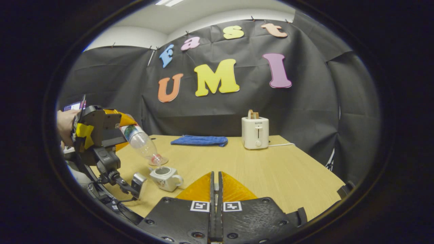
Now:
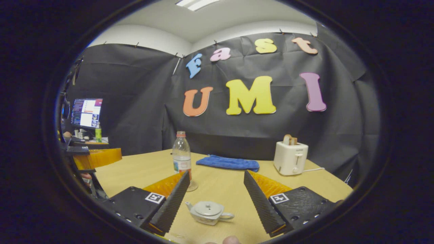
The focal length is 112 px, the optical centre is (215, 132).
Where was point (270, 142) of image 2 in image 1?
[237, 119]
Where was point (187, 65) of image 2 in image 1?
[160, 56]
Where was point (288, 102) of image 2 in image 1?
[251, 80]
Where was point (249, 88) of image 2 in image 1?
[214, 71]
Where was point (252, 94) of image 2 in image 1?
[217, 76]
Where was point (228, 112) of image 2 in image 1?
[196, 94]
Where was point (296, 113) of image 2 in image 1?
[259, 90]
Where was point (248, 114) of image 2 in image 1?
[215, 94]
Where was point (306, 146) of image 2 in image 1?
[267, 119]
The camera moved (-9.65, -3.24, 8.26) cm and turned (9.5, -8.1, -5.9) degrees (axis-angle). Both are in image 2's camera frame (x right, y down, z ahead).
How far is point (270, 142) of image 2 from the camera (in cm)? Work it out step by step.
Match in image 1: (237, 119)
Lens distortion: too large to triangulate
Depth by eye ≈ 67.8 cm
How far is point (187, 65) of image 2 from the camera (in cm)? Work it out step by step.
Match in image 1: (160, 56)
Lens distortion: too large to triangulate
Depth by eye ≈ 125.8 cm
